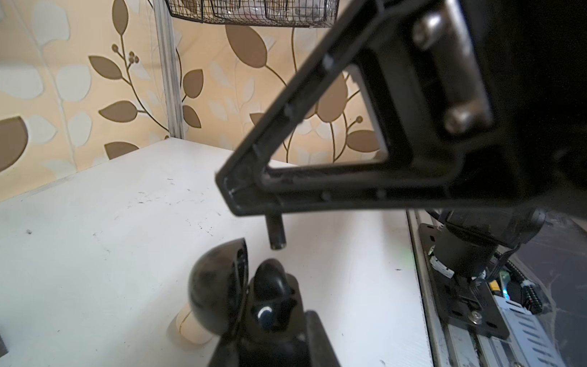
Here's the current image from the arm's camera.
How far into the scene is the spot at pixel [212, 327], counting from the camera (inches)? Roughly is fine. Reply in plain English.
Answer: From the viewpoint of this photo, the spot at pixel [212, 327] is 3 in away.
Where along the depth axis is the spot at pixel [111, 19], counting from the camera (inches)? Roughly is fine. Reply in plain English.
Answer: Looking through the camera, the spot at pixel [111, 19] is about 21 in away.
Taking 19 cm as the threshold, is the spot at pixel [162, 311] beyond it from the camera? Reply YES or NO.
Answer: YES
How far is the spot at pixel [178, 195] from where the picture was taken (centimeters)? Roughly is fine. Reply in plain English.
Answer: From the viewpoint of this photo, the spot at pixel [178, 195] is 47 cm away.
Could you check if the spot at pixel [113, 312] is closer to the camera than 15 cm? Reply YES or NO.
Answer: NO
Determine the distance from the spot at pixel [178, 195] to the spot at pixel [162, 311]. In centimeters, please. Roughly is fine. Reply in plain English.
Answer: A straight line from the spot at pixel [178, 195] to the spot at pixel [162, 311] would be 25 cm long.
